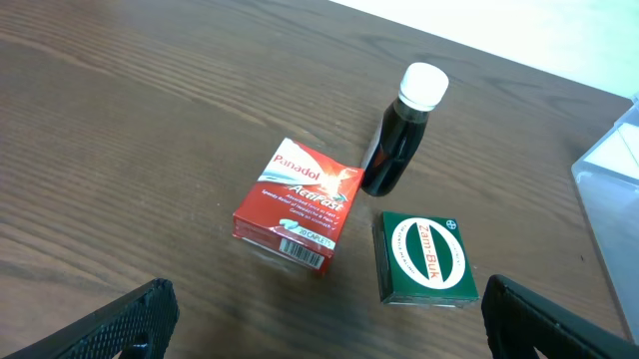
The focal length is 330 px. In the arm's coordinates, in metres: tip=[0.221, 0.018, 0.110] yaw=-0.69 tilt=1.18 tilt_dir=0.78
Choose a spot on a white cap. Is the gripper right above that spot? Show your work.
White cap: at (424, 81)
Where the gripper would land: below the picture
Offset right in the picture ≈ 0.075 m
Offset up in the picture ≈ 0.158 m
Picture right, in the arm's axes = (cos(yaw), sin(yaw)) = (cos(-0.69), sin(-0.69)) = (0.771, -0.637)
Picture up, in the arm's axes = (-sin(yaw), cos(yaw)) = (0.637, 0.771)
Move = offset right * picture right + offset up * picture up = 0.075 * (0.771, -0.637) + 0.158 * (0.637, 0.771) = (0.158, 0.074) m
New position = tip + move = (0.221, 0.018) + (0.158, 0.074) = (0.379, 0.092) m
Length of the move = sqrt(0.158^2 + 0.074^2) = 0.174 m
Lined up (within 0.02 m)? 0.174 >= 0.02, so no
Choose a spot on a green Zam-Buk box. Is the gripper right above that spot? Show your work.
Green Zam-Buk box: at (424, 275)
Where the gripper would land: below the picture
Offset right in the picture ≈ 0.094 m
Offset up in the picture ≈ 0.058 m
Picture right, in the arm's axes = (cos(yaw), sin(yaw)) = (cos(-0.69), sin(-0.69)) = (0.771, -0.637)
Picture up, in the arm's axes = (-sin(yaw), cos(yaw)) = (0.637, 0.771)
Move = offset right * picture right + offset up * picture up = 0.094 * (0.771, -0.637) + 0.058 * (0.637, 0.771) = (0.109, -0.015) m
New position = tip + move = (0.221, 0.018) + (0.109, -0.015) = (0.330, 0.003) m
Length of the move = sqrt(0.109^2 + (-0.015)^2) = 0.110 m
Lined up (within 0.02 m)? 0.110 >= 0.02, so no
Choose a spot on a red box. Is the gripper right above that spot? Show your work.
Red box: at (292, 213)
Where the gripper would land: below the picture
Offset right in the picture ≈ 0.001 m
Offset up in the picture ≈ 0.092 m
Picture right, in the arm's axes = (cos(yaw), sin(yaw)) = (cos(-0.69), sin(-0.69)) = (0.771, -0.637)
Picture up, in the arm's axes = (-sin(yaw), cos(yaw)) = (0.637, 0.771)
Move = offset right * picture right + offset up * picture up = 0.001 * (0.771, -0.637) + 0.092 * (0.637, 0.771) = (0.059, 0.070) m
New position = tip + move = (0.221, 0.018) + (0.059, 0.070) = (0.280, 0.088) m
Length of the move = sqrt(0.059^2 + 0.070^2) = 0.092 m
Lined up (within 0.02 m)? 0.092 >= 0.02, so no
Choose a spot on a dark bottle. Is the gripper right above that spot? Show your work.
Dark bottle: at (397, 136)
Where the gripper would land: below the picture
Offset right in the picture ≈ 0.071 m
Offset up in the picture ≈ 0.147 m
Picture right, in the arm's axes = (cos(yaw), sin(yaw)) = (cos(-0.69), sin(-0.69)) = (0.771, -0.637)
Picture up, in the arm's axes = (-sin(yaw), cos(yaw)) = (0.637, 0.771)
Move = offset right * picture right + offset up * picture up = 0.071 * (0.771, -0.637) + 0.147 * (0.637, 0.771) = (0.148, 0.068) m
New position = tip + move = (0.221, 0.018) + (0.148, 0.068) = (0.369, 0.086) m
Length of the move = sqrt(0.148^2 + 0.068^2) = 0.163 m
Lined up (within 0.02 m)? 0.163 >= 0.02, so no
